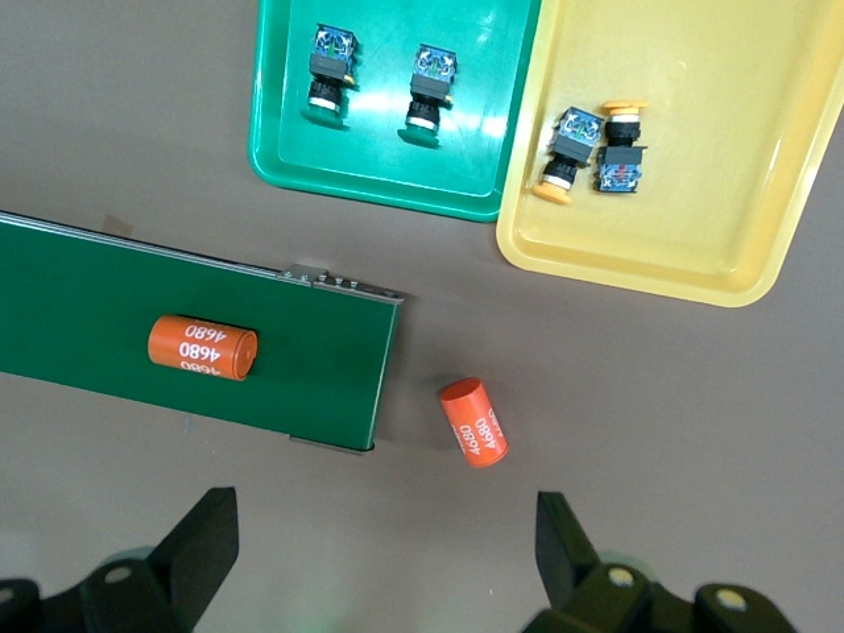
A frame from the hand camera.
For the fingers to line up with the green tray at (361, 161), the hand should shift 4.7 cm to the left.
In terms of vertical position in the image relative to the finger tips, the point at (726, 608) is further down.
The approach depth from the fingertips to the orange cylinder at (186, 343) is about 28.5 cm.
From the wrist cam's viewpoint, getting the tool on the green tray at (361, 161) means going up.
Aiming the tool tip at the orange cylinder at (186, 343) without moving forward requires 19.5 cm to the left and 0.5 cm up.
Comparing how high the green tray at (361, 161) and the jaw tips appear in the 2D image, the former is higher.
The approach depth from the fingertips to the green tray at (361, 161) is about 34.8 cm.
